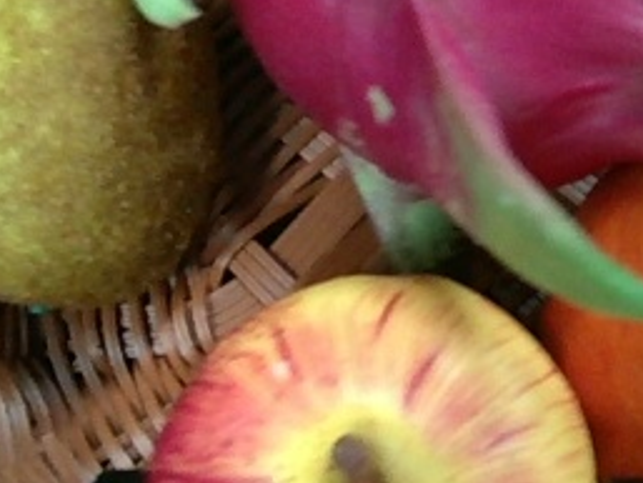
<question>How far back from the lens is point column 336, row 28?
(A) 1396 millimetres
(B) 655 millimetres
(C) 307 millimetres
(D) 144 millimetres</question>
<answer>(D)</answer>
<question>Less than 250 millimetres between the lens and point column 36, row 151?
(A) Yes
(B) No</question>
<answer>(A)</answer>
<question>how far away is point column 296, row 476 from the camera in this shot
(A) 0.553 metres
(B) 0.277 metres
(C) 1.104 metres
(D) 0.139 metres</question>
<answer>(D)</answer>
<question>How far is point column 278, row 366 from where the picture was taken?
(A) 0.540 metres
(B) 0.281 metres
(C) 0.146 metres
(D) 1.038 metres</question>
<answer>(C)</answer>
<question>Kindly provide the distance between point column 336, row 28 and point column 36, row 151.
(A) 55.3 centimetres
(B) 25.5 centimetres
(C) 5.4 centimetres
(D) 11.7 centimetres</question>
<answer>(C)</answer>
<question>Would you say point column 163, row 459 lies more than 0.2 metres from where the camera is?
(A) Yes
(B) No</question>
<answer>(B)</answer>
